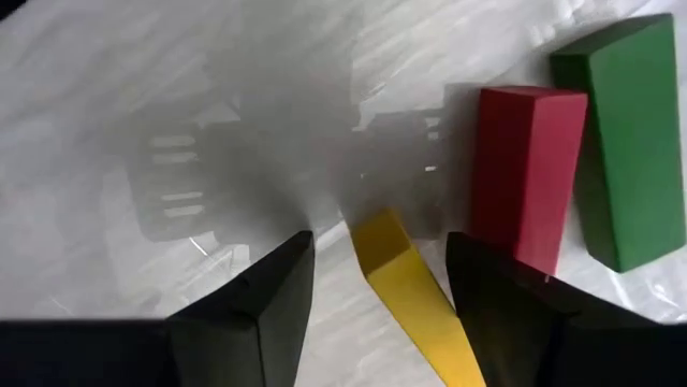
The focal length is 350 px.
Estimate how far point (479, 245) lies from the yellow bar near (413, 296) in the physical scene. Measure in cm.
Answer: Somewhere around 2.2 cm.
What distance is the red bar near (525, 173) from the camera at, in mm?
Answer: I'd say 86 mm.
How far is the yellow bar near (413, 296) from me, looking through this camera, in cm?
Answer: It's 9.3 cm away.
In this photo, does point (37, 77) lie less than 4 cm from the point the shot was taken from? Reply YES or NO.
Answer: NO
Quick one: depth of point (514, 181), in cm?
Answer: I'd estimate 9.0 cm.
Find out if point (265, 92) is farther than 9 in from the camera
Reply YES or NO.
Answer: NO
